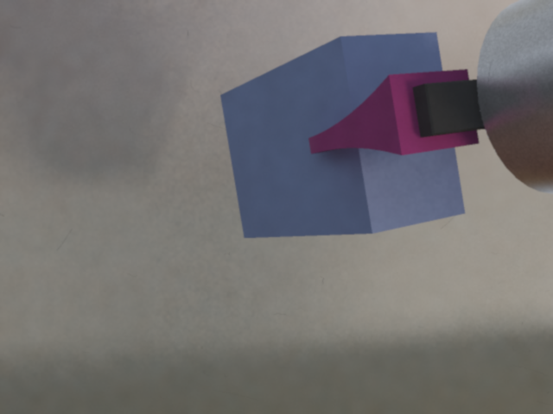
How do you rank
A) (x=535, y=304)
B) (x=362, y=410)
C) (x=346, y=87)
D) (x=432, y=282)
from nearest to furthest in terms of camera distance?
(x=346, y=87) < (x=432, y=282) < (x=535, y=304) < (x=362, y=410)

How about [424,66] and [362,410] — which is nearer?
[424,66]

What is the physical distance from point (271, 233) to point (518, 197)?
316mm

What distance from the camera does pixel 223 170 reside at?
0.519m

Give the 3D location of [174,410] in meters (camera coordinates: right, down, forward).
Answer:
(-0.105, 0.211, 0.708)

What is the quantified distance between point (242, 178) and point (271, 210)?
1.25 inches

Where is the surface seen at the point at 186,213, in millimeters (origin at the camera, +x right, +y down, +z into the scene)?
(-71, 5, 542)

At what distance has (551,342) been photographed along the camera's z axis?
716mm

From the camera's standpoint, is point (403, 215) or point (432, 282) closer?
point (403, 215)

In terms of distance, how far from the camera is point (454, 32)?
0.469 m

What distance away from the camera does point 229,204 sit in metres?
0.542

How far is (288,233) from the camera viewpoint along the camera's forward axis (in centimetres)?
32.3

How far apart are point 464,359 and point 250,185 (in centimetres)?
45.4

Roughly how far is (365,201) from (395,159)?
22 millimetres

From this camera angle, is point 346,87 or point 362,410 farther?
point 362,410

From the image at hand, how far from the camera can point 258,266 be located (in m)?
0.590

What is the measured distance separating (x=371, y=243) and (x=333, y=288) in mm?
60

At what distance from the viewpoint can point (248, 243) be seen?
57.1 cm

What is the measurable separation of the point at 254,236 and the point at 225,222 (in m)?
0.200

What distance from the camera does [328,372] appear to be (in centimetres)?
69.9

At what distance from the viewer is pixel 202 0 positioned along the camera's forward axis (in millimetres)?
432

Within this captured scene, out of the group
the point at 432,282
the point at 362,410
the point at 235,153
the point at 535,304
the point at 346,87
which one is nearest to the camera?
the point at 346,87

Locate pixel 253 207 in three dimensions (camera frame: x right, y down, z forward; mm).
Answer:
(-12, 0, 350)
